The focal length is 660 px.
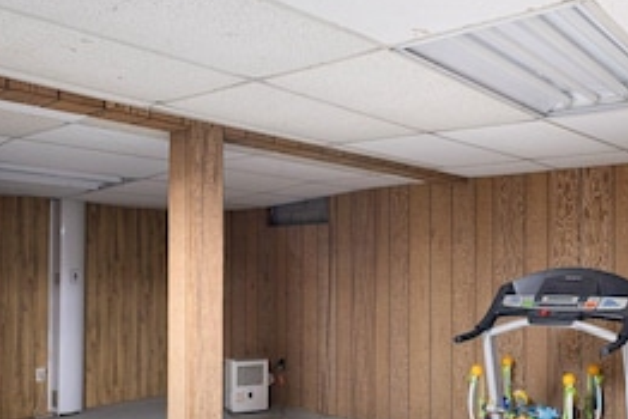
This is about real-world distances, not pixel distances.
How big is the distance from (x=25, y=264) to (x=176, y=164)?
329cm

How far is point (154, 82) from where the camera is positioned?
2.56 meters

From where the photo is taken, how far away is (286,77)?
2.48m

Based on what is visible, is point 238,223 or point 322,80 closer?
point 322,80

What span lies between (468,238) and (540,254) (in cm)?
59

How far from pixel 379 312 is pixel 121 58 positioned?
3761 mm

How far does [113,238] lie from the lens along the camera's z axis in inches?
257

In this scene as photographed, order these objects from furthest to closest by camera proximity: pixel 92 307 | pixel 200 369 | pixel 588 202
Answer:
pixel 92 307 > pixel 588 202 > pixel 200 369

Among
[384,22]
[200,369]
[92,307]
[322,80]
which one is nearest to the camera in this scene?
[384,22]

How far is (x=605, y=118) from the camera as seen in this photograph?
3.01 m

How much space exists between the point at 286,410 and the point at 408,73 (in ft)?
14.4

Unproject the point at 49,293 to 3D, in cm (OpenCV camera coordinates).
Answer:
(-239, 78, 595)

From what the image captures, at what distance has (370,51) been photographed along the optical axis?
219 centimetres

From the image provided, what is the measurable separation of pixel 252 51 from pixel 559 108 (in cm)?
148

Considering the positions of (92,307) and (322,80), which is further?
(92,307)

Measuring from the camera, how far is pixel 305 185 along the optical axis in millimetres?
5363

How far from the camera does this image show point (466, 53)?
2.24 metres

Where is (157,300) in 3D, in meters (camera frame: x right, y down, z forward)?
(-1.61, 0.96, 6.74)

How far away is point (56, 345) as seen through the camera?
19.3 feet

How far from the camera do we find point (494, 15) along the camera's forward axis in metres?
1.87

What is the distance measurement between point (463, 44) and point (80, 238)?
4840 mm

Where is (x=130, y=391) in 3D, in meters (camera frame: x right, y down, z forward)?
(-1.84, 1.85, 6.45)
